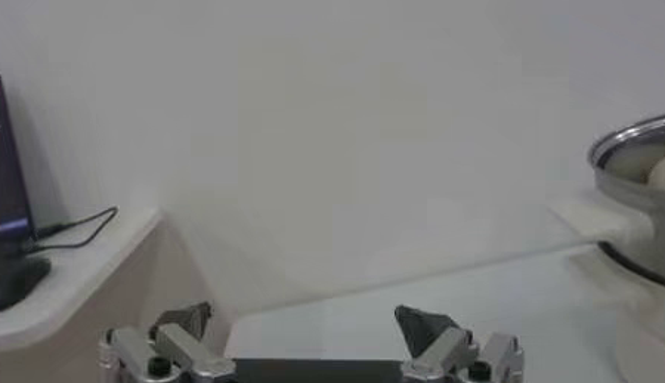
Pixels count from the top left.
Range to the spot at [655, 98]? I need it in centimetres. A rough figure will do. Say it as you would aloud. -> Seventy centimetres.
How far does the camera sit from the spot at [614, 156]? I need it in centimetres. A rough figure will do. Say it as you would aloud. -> Forty-nine centimetres.
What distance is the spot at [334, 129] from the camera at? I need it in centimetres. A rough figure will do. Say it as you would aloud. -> Seventy centimetres.
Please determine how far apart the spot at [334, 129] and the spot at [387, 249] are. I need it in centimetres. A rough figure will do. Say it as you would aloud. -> Twenty centimetres.
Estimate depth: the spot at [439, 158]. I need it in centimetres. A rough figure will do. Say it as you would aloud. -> Seventy-one centimetres.
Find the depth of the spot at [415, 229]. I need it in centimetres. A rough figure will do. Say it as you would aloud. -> Seventy-four centimetres.
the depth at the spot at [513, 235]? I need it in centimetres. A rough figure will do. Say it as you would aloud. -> Seventy-five centimetres.
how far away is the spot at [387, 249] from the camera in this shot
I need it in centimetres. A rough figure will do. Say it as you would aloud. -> Seventy-five centimetres.
